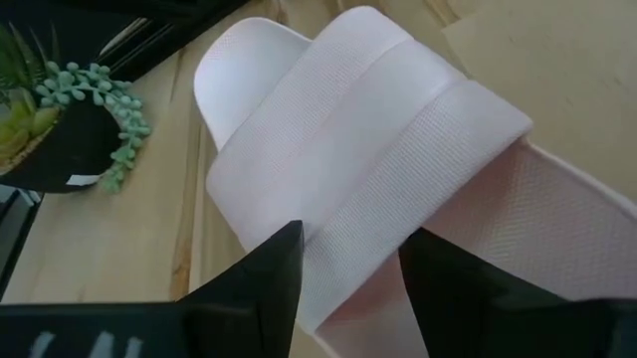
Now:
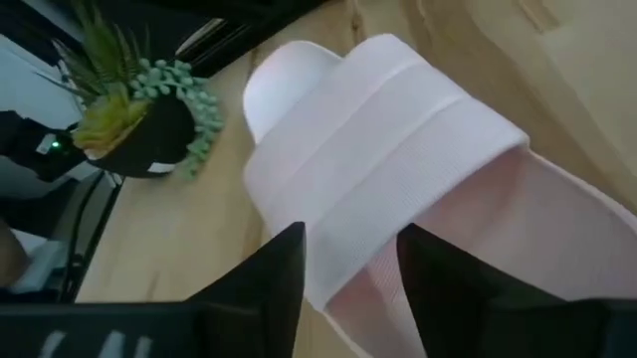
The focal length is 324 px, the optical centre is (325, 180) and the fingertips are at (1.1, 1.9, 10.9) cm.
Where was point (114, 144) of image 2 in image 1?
[20, 158]
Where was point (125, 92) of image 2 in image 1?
[30, 99]
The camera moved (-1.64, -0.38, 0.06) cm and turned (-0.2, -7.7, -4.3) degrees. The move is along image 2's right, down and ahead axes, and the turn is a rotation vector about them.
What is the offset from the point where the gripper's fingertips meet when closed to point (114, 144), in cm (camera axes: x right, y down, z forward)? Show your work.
Match in image 1: (20, 158)
Lens distortion: small
With the camera's turn undone = (20, 158) rotated by (0.2, 7.7, 4.3) degrees = (95, 140)
Disparity in x = 95 − 114 = -19 px
Pixels from centre = 95 − 325 = -230 px
Depth = (focal length × move right − pixels from centre × move ahead) / disparity = (324 × (-1.64) − (-230) × 0.06) / (-19) = (-531.36 − (-13.8)) / (-19) = -517.56 / (-19) = 27.2 cm
Right of the camera ≈ -17.9 cm
Down from the camera ≈ -3.0 cm
Offset = (right, down, depth) − fingertips = (-17.9, -3.0, 27.2) − (1.1, 1.9, 10.9) = (-19.0, -4.9, 16.3) cm
Between the fingers? no
